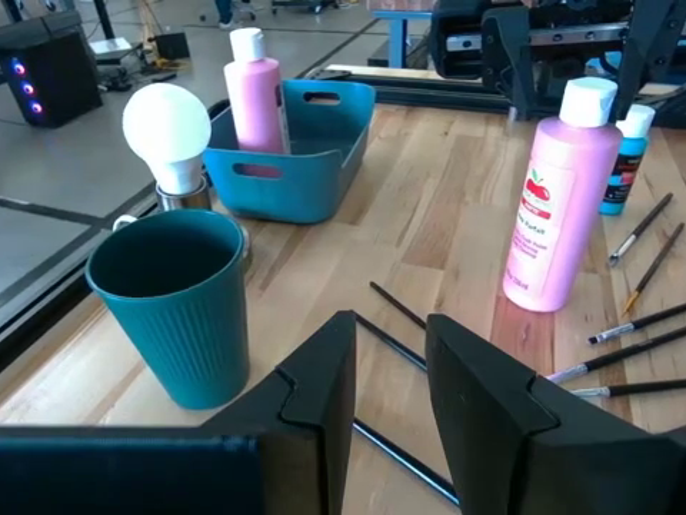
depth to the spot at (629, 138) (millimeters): 398
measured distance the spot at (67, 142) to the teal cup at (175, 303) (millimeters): 3253
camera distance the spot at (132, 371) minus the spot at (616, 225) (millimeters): -112
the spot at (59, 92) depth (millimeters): 3163
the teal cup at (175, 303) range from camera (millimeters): 224
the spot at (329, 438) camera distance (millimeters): 63
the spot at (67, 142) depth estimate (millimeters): 2927
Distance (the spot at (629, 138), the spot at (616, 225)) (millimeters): 81
